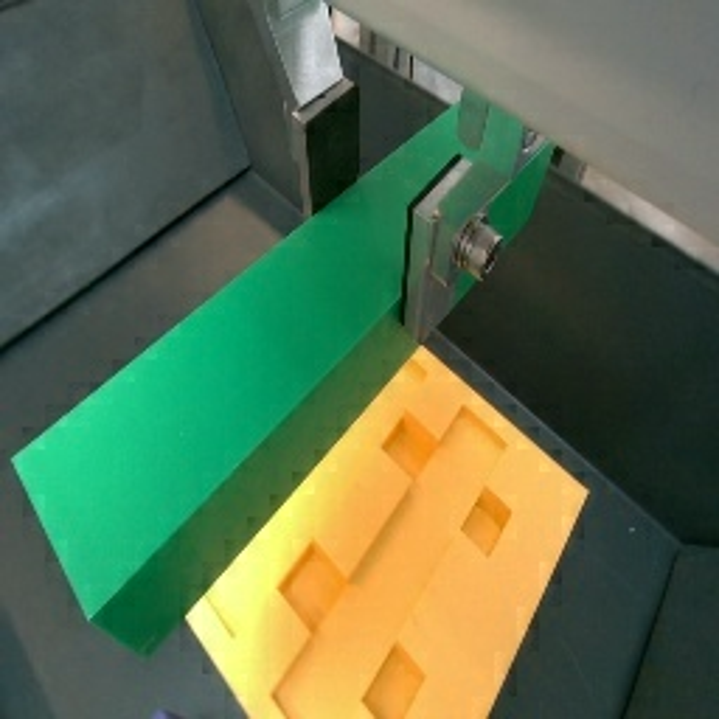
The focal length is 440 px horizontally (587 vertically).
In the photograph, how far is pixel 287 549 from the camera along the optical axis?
0.30m

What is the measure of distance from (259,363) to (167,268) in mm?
410

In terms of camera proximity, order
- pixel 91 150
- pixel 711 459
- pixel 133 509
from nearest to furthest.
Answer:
pixel 133 509, pixel 711 459, pixel 91 150

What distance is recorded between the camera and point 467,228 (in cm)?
10.5

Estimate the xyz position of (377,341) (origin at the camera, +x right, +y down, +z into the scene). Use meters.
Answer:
(0.008, -0.004, 0.126)

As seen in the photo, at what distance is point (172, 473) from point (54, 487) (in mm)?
25

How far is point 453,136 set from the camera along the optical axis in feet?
0.54

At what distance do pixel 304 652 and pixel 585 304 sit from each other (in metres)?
0.27

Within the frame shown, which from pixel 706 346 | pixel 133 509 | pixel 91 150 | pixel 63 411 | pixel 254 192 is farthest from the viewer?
pixel 254 192

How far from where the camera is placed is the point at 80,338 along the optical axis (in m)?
0.43

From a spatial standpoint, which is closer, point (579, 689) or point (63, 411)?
point (579, 689)

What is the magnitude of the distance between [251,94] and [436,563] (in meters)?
0.43

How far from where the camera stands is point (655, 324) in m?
0.30

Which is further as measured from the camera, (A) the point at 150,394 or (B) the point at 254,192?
(B) the point at 254,192

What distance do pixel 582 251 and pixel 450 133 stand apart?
196mm

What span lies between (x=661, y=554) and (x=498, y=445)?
151mm

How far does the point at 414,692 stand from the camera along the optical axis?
27.0 cm

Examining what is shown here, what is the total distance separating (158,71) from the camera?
491mm

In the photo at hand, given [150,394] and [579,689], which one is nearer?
[150,394]

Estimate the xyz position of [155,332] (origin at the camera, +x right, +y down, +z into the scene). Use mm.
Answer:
(-194, -20, 433)

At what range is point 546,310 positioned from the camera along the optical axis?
0.35m

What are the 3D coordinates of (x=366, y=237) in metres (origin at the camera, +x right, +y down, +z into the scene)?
(0.005, -0.028, 0.137)

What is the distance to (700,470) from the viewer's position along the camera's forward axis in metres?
0.32
